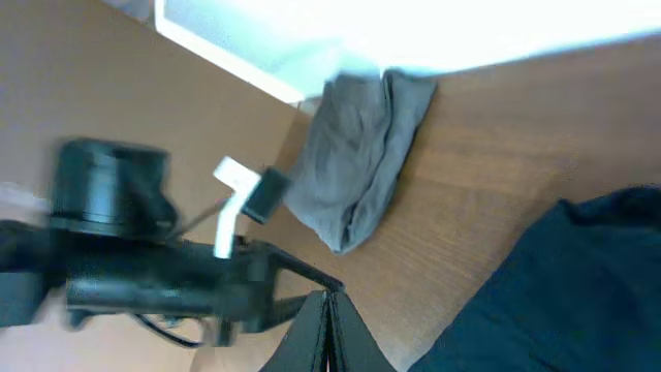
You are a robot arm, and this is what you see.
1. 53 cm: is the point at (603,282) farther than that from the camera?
Nope
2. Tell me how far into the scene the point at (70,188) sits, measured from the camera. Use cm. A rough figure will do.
22 cm from the camera.
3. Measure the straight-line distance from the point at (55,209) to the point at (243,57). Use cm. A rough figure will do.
I'd say 60 cm.
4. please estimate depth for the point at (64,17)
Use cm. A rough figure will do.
About 64 cm.
